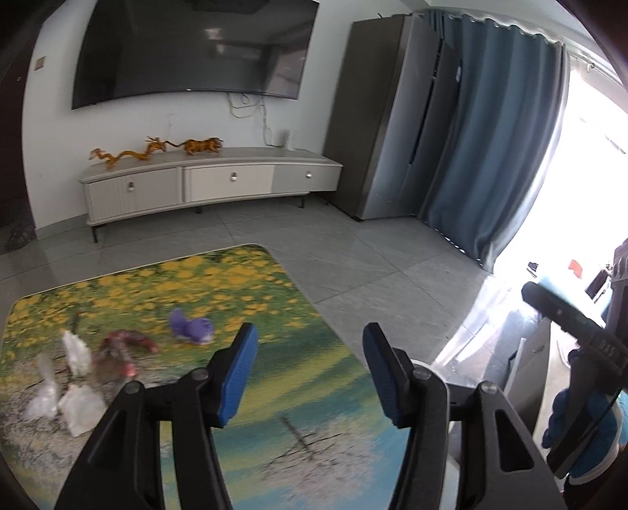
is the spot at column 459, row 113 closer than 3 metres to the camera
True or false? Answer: True
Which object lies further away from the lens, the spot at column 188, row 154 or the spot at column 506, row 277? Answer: The spot at column 506, row 277
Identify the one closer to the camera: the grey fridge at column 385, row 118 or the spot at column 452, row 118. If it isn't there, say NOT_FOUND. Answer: The grey fridge at column 385, row 118
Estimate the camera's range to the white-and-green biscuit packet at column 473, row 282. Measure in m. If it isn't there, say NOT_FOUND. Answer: NOT_FOUND
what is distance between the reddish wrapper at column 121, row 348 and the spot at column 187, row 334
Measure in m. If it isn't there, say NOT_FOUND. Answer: About 0.1 metres
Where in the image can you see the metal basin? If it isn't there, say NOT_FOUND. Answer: NOT_FOUND
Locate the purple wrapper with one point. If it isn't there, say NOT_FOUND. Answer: column 192, row 328
